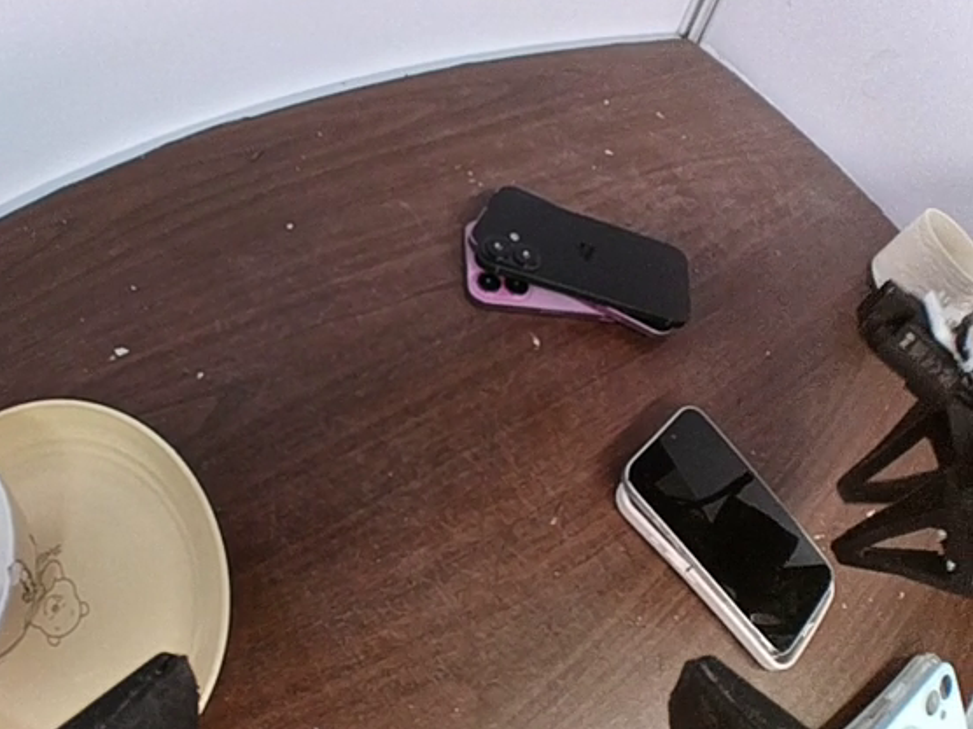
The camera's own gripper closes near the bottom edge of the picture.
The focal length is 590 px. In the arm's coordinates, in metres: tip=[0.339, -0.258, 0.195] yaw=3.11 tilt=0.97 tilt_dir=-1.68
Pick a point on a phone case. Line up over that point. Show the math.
Phone case: at (557, 249)
Spot straight below the gripper: (387, 705)
Error right in the picture ~ 0.096 m
Error up in the picture ~ 0.266 m
Picture right, in the arm's axes = (cos(yaw), sin(yaw)) = (cos(3.11), sin(3.11)) = (-1.000, 0.032)
Picture up, in the arm's axes = (-sin(yaw), cos(yaw)) = (-0.032, -1.000)
Move = error right * picture right + error up * picture up = 0.096 * (-1.000, 0.032) + 0.266 * (-0.032, -1.000) = (-0.105, -0.263) m
Goal = tip + move = (0.339, -0.258) + (-0.105, -0.263) = (0.234, -0.521) m
Distance to move = sqrt((-0.105)**2 + (-0.263)**2) = 0.283 m
Lined up to begin with (within 0.02 m)? 0.283 >= 0.02, so no
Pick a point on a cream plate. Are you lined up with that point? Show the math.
Cream plate: at (128, 577)
Spot straight below the gripper: (387, 705)
Error right in the picture ~ -0.131 m
Error up in the picture ~ 0.048 m
Picture right, in the arm's axes = (cos(yaw), sin(yaw)) = (cos(3.11), sin(3.11)) = (-1.000, 0.032)
Picture up, in the arm's axes = (-sin(yaw), cos(yaw)) = (-0.032, -1.000)
Move = error right * picture right + error up * picture up = -0.131 * (-1.000, 0.032) + 0.048 * (-0.032, -1.000) = (0.129, -0.052) m
Goal = tip + move = (0.339, -0.258) + (0.129, -0.052) = (0.468, -0.310) m
Distance to move = sqrt(0.129**2 + (-0.052)**2) = 0.139 m
Lined up (within 0.02 m)? 0.139 >= 0.02, so no
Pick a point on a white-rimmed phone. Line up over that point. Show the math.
White-rimmed phone: at (692, 497)
Spot straight below the gripper: (387, 705)
Error right in the picture ~ 0.160 m
Error up in the picture ~ 0.103 m
Picture right, in the arm's axes = (cos(yaw), sin(yaw)) = (cos(3.11), sin(3.11)) = (-1.000, 0.032)
Picture up, in the arm's axes = (-sin(yaw), cos(yaw)) = (-0.032, -1.000)
Move = error right * picture right + error up * picture up = 0.160 * (-1.000, 0.032) + 0.103 * (-0.032, -1.000) = (-0.163, -0.098) m
Goal = tip + move = (0.339, -0.258) + (-0.163, -0.098) = (0.176, -0.356) m
Distance to move = sqrt((-0.163)**2 + (-0.098)**2) = 0.190 m
Lined up to begin with (within 0.02 m)? 0.190 >= 0.02, so no
